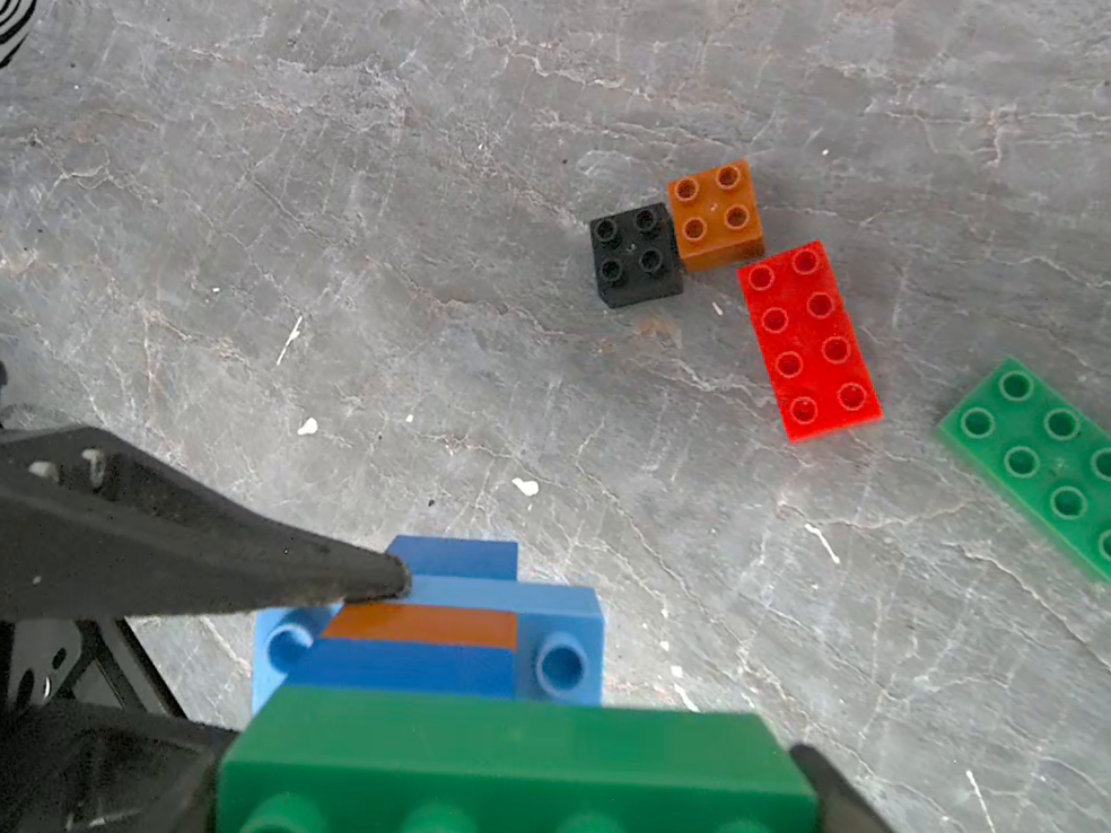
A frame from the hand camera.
the orange brick near (713,200) breadth - 3 cm
